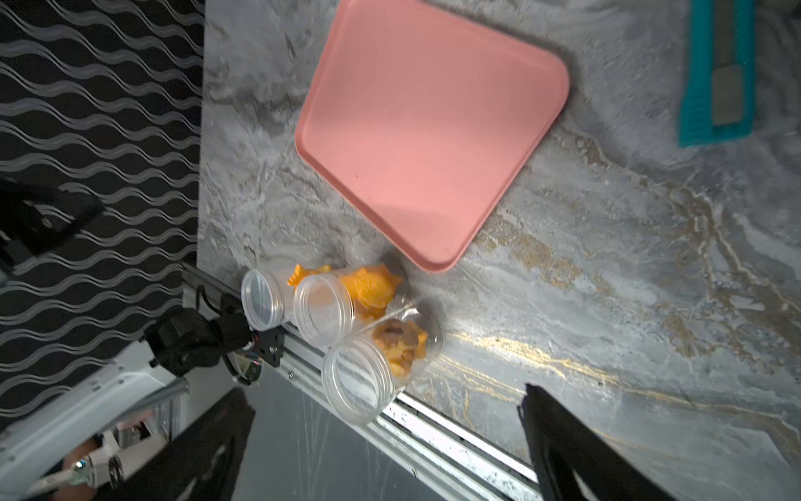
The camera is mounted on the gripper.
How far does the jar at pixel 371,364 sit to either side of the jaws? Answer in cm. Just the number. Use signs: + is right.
-1.5

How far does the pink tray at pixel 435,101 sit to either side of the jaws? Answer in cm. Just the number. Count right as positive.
4.9

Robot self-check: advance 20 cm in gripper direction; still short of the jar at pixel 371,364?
no

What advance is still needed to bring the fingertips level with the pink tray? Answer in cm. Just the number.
28.1

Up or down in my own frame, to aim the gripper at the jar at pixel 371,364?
down

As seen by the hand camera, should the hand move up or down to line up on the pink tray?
up

